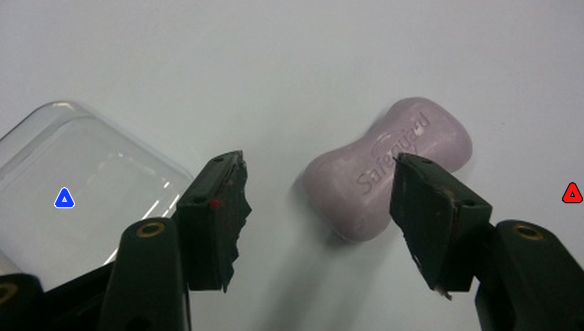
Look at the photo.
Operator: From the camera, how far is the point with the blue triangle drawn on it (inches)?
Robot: about 7.3 in
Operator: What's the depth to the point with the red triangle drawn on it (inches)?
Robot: about 6.6 in
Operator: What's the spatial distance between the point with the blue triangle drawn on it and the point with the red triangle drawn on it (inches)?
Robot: about 11.8 in
